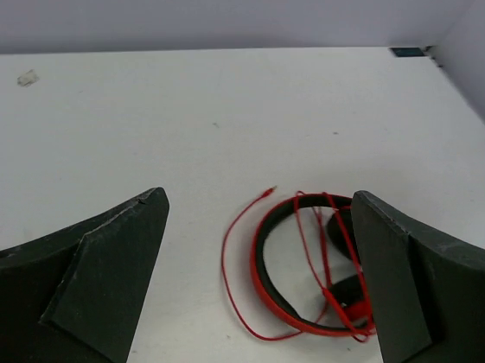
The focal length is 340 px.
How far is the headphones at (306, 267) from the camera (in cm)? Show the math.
True size ≈ 16.2 cm
Endpoints: (294, 197), (319, 335)
Apparent size = √((319 − 294)² + (335 − 197)²) = 140 px
Distance = focal length × true size ÷ apparent size = 340 × 16.2 ÷ 140 = 39.3 cm
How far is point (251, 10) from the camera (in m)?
0.582
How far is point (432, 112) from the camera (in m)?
0.666
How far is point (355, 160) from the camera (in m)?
0.540
